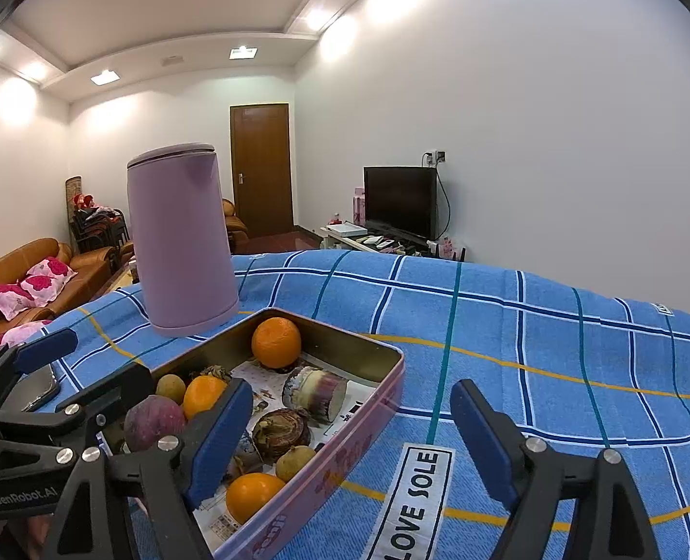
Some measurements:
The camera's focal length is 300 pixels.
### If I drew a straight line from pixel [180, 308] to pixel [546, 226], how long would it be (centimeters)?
142.0cm

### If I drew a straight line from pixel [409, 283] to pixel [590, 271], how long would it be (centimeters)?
114.6cm

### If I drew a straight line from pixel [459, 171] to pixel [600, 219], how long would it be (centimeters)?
87.2cm

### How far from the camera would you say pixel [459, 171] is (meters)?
1.562m

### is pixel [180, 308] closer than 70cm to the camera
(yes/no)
Yes

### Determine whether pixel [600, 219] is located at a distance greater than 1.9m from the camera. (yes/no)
No

